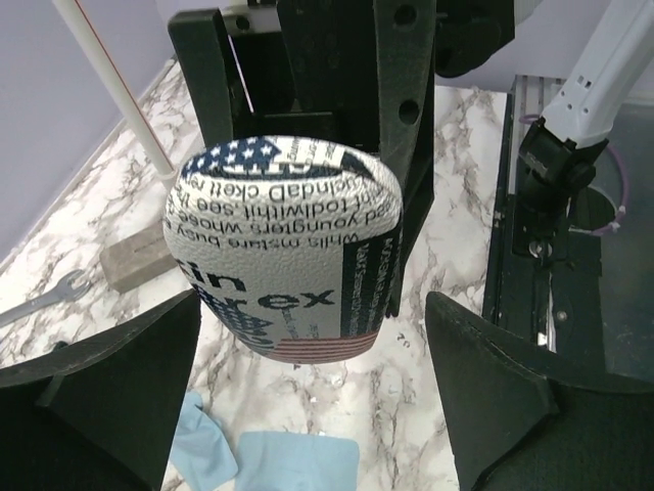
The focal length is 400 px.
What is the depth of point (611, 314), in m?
0.497
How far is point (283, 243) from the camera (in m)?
0.094
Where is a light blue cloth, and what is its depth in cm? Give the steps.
Position in the image: (276, 460)
Endpoints: (237, 461), (358, 461)
Apparent size = 358 - 237 = 121 px
Real size ≈ 13.5 cm
Depth = focal length * real size / apparent size = 400 * 13.5 / 121 = 44.6 cm
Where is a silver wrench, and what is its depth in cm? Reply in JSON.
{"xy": [64, 292], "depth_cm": 58.5}
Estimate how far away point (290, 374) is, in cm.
49.4
